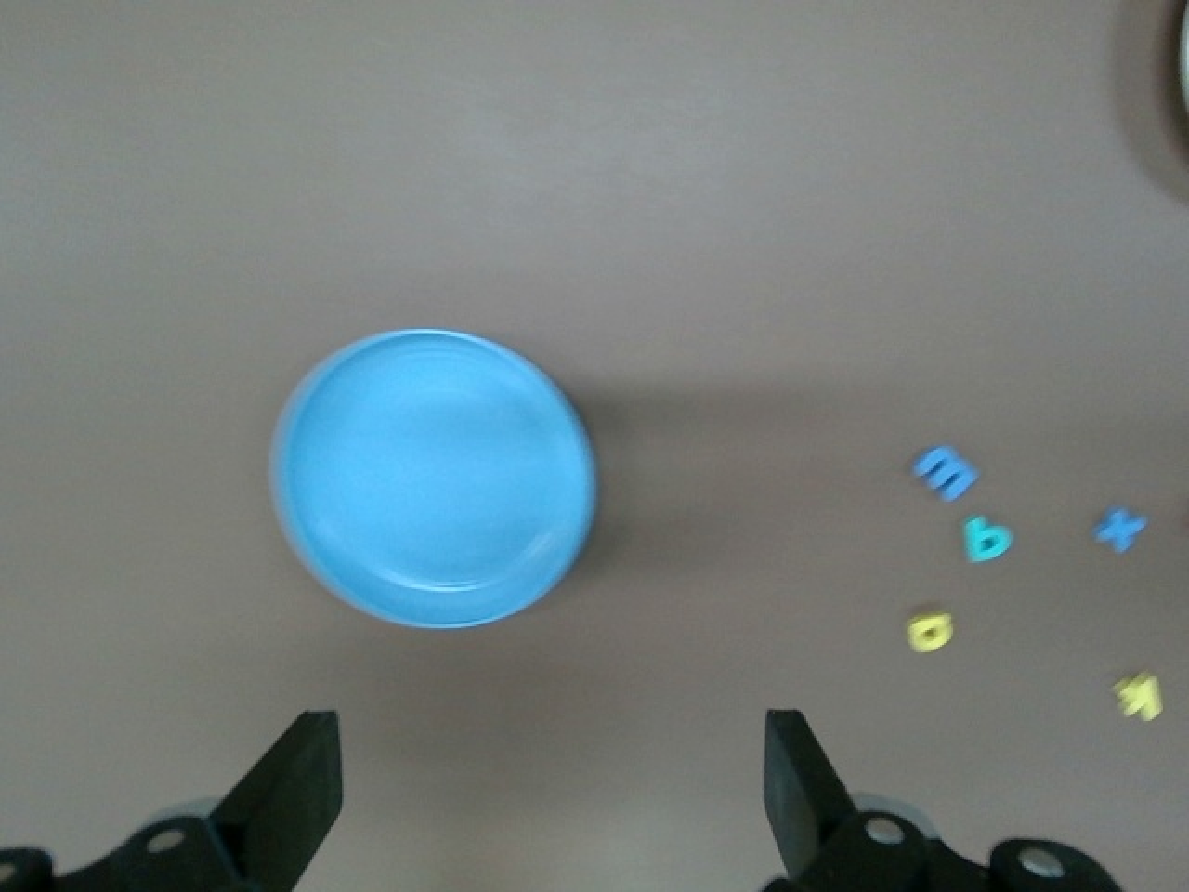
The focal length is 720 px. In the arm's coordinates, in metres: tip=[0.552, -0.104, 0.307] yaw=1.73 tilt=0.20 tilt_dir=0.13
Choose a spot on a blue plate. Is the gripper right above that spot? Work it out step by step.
Blue plate: at (431, 478)
Going straight down, the gripper lands at: (586, 411)
Gap right in the image ≈ -0.102 m
Gap up in the image ≈ -0.041 m
Image right, in the arm's axes = (cos(yaw), sin(yaw)) = (cos(1.73), sin(1.73)) = (-0.159, 0.987)
Image up, in the arm's axes = (-sin(yaw), cos(yaw)) = (-0.987, -0.159)
Move = gap right × image right + gap up × image up = -0.102 × (-0.159, 0.987) + (-0.041) × (-0.987, -0.159) = (0.057, -0.094) m
Goal = tip + move = (0.552, -0.104) + (0.057, -0.094) = (0.609, -0.198) m
Distance to move = √(0.057² + (-0.094)²) = 0.110 m
Lined up (within 0.02 m)? 0.110 ≥ 0.02, so no
